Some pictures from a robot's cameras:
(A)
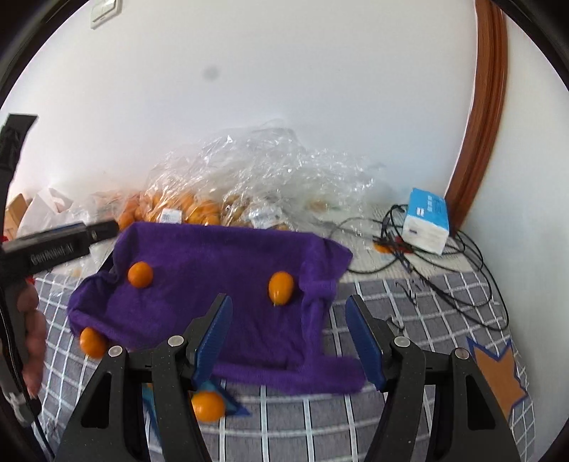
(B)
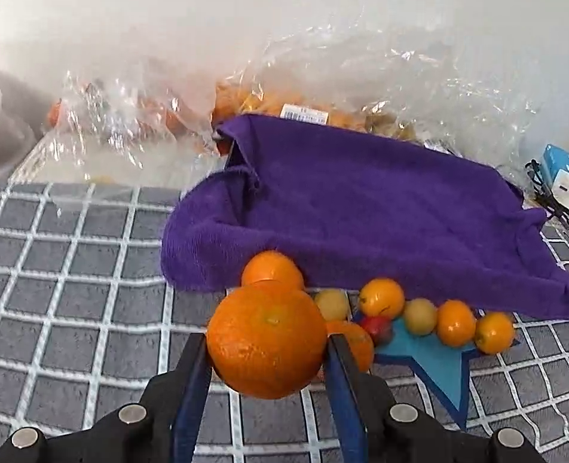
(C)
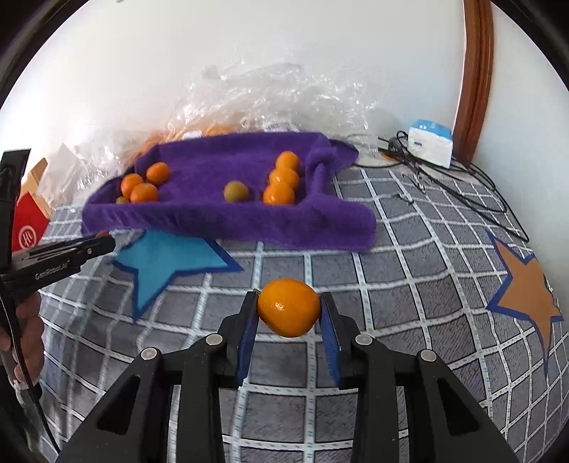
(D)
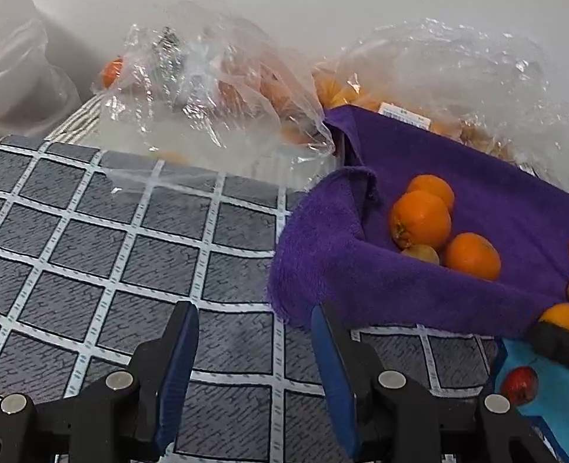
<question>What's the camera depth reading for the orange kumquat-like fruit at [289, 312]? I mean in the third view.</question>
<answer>4.0 inches</answer>
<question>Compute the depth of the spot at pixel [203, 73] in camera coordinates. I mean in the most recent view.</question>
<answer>10.9 inches</answer>
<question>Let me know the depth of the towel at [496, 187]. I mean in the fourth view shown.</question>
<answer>13.3 inches</answer>
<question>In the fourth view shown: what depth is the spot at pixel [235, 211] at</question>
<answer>8.9 inches</answer>
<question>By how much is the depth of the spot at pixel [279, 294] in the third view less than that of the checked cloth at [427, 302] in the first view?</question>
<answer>6.4 inches</answer>
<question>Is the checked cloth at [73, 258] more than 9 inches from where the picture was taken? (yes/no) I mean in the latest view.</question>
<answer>no</answer>
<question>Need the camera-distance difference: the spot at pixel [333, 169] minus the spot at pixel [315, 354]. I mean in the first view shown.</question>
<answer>6.1 inches</answer>
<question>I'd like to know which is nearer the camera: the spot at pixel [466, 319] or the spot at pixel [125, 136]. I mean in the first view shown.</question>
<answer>the spot at pixel [466, 319]</answer>
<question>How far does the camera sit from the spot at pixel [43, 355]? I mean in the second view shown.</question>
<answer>7.4 inches</answer>
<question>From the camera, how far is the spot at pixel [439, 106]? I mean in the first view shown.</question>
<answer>12.4 inches</answer>
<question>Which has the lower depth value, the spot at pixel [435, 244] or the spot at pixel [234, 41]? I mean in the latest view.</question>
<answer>the spot at pixel [435, 244]</answer>
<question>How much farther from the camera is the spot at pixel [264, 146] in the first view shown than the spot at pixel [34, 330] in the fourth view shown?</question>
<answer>9.3 inches</answer>
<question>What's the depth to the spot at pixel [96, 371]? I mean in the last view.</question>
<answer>5.2 inches</answer>
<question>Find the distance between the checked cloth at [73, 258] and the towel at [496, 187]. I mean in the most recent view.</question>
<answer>15.2 inches</answer>
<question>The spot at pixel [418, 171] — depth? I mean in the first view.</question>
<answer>16.7 inches</answer>
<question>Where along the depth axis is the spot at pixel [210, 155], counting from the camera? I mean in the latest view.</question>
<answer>10.0 inches</answer>
